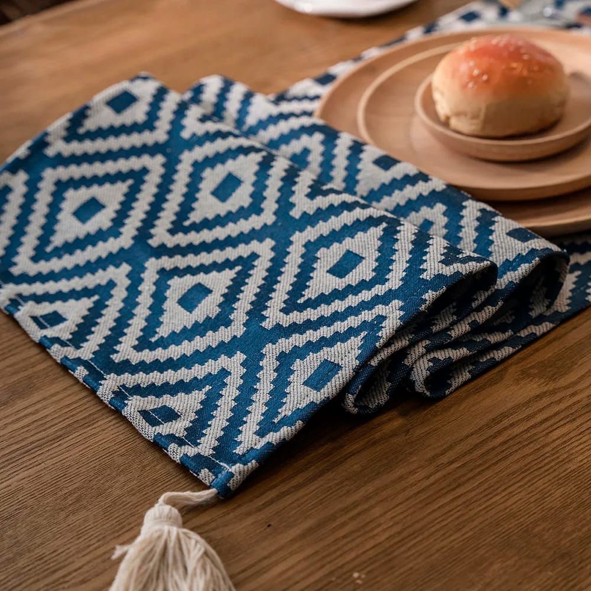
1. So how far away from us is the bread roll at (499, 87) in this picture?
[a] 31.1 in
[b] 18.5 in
a
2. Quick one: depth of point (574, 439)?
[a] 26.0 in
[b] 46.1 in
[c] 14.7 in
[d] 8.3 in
a
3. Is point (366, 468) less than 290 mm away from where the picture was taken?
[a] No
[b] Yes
a
